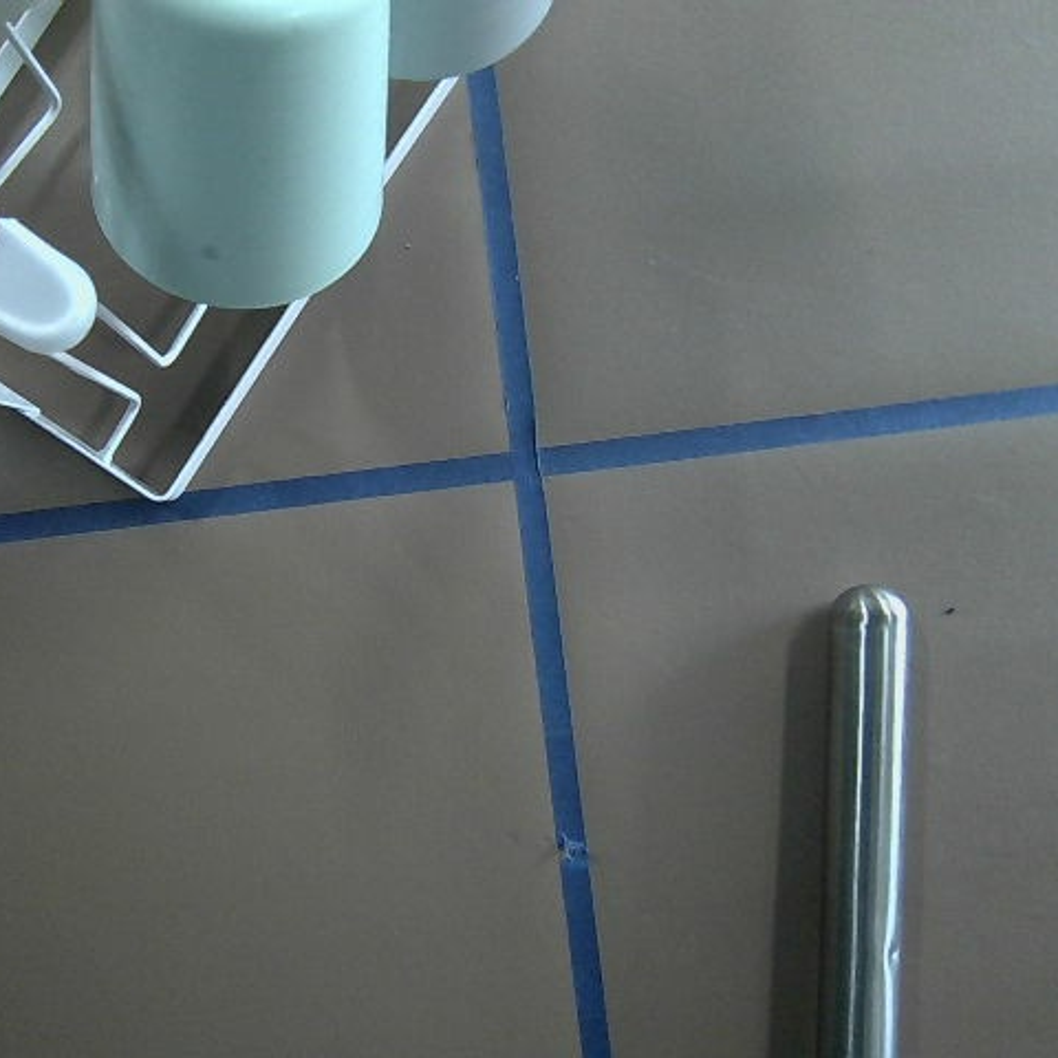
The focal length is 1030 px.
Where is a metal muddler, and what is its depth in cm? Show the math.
Position in the image: (865, 869)
Edges: (828, 821), (902, 823)
Size in pixels = sqrt((902 - 828)^2 + (823 - 821)^2) = 74 px
Actual size ≈ 2.3 cm
Distance = focal length * actual size / size in pixels = 1030 * 2.3 / 74 = 32.0 cm
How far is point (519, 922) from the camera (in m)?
0.353
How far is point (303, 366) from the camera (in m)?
0.350
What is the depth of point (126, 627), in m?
0.354
